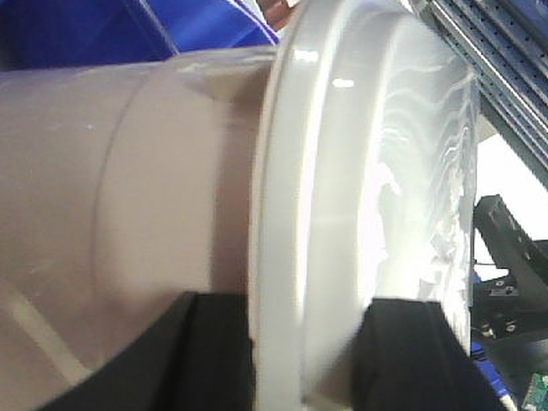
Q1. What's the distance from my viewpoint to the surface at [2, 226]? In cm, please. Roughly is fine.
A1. The surface at [2, 226] lies at roughly 14 cm from the camera.

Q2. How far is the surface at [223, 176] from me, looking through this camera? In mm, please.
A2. Relative to the camera, the surface at [223, 176] sits at a depth of 133 mm.

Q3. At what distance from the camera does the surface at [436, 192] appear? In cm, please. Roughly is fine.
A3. Looking through the camera, the surface at [436, 192] is about 17 cm away.

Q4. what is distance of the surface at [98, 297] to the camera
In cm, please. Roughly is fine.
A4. The surface at [98, 297] is at a depth of 14 cm.

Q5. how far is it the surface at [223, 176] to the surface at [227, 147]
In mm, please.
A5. The real-world distance between the surface at [223, 176] and the surface at [227, 147] is approximately 6 mm.

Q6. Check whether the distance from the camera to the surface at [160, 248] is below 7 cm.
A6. No.

